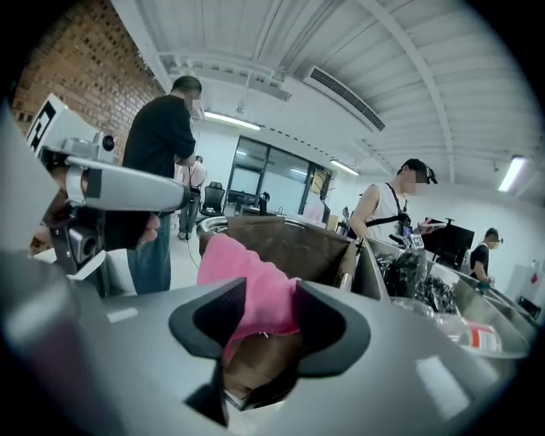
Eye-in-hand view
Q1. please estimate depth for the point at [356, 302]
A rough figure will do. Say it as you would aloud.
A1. Two inches.

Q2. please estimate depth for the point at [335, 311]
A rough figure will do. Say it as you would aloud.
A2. Two inches.

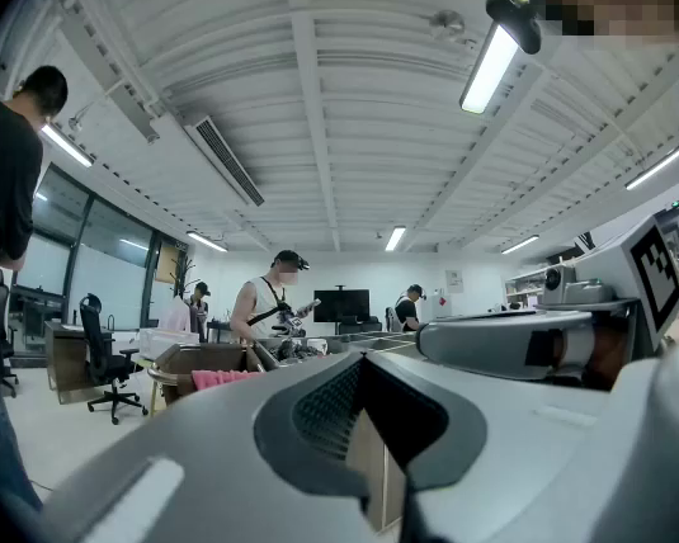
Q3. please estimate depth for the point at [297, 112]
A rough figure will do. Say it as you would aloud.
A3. Sixty-one inches.

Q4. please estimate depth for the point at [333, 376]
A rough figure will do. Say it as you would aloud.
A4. Three inches.

